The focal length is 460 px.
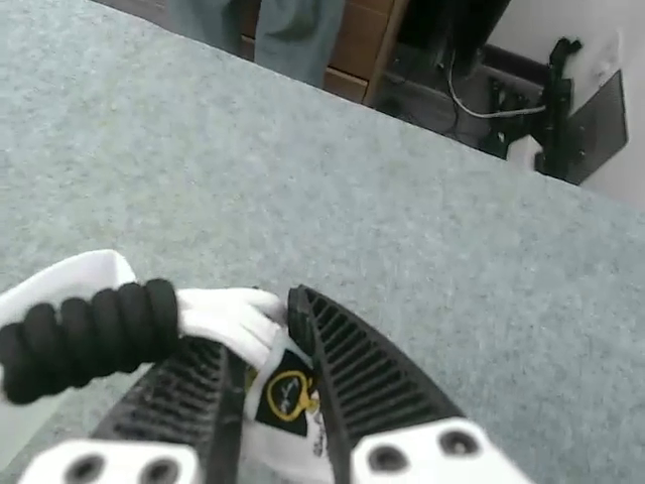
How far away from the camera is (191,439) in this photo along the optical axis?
3.21 inches

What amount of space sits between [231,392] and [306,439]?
34mm

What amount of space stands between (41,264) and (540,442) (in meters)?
0.376

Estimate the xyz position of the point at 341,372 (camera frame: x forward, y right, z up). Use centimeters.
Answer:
(9.8, 0.5, -2.9)

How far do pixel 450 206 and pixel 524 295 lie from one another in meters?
0.098

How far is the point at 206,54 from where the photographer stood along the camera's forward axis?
0.456 m

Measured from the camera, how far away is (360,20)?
3.711 feet

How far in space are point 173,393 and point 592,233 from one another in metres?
0.436

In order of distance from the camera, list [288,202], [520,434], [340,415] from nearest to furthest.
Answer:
[340,415] → [520,434] → [288,202]

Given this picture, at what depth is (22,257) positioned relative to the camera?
33.0 cm

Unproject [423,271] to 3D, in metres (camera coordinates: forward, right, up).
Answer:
(0.377, 0.088, -0.030)

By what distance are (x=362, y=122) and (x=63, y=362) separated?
39.1 cm

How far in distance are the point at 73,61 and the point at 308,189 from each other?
9.91 inches

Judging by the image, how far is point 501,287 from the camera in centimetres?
38.1

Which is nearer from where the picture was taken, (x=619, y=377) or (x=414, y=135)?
(x=619, y=377)

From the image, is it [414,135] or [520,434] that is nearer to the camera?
[520,434]

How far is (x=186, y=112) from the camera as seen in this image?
0.418m

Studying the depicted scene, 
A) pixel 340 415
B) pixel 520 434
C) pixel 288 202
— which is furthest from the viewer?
pixel 288 202

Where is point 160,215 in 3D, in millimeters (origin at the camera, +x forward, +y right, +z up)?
(364, -124, 16)

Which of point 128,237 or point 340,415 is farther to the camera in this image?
point 128,237

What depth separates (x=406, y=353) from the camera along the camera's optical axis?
1.118 feet

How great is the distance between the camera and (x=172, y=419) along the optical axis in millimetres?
86

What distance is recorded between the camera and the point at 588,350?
36.5cm
